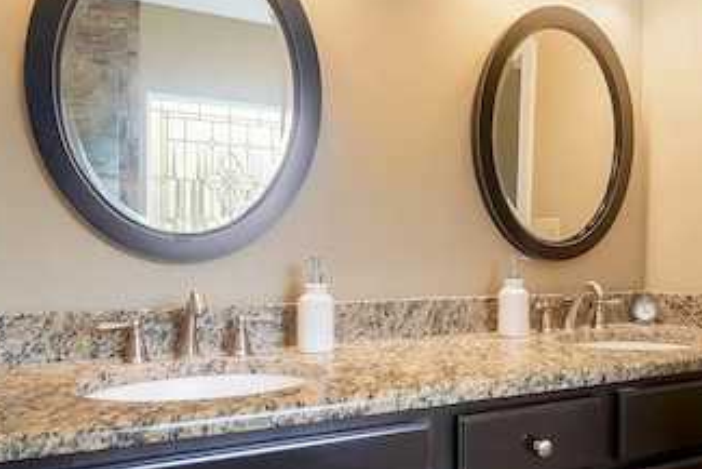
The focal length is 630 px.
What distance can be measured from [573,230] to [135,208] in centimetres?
126

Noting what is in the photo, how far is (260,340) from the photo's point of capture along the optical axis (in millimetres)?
1481

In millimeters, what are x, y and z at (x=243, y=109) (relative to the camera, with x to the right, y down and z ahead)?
(-240, -285, 1522)

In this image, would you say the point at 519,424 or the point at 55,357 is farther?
the point at 55,357

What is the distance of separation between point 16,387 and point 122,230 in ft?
1.35

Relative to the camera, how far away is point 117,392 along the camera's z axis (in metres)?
1.23

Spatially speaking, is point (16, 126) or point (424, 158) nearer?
point (16, 126)

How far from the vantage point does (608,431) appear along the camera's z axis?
3.94ft

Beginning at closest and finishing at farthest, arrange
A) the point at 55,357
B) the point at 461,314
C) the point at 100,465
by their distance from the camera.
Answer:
the point at 100,465 → the point at 55,357 → the point at 461,314

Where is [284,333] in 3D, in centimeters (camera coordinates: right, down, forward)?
(-15, 24, 150)

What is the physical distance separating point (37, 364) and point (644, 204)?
1.79m

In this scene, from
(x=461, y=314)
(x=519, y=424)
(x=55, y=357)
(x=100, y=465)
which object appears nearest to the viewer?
(x=100, y=465)

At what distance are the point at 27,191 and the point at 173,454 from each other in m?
0.74

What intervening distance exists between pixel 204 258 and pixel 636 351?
3.51 feet

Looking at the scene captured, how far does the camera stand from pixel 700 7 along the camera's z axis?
1.87 meters

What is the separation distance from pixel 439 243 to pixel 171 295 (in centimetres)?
71

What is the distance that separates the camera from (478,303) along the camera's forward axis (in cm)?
174

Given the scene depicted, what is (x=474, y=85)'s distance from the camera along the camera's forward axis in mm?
1806

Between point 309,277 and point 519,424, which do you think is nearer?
point 519,424

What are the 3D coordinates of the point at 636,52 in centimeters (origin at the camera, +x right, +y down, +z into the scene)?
(97, -61, 207)

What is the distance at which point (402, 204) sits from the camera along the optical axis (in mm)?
1691

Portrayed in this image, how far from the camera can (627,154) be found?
2.00 m

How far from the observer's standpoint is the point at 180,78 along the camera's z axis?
4.88 ft
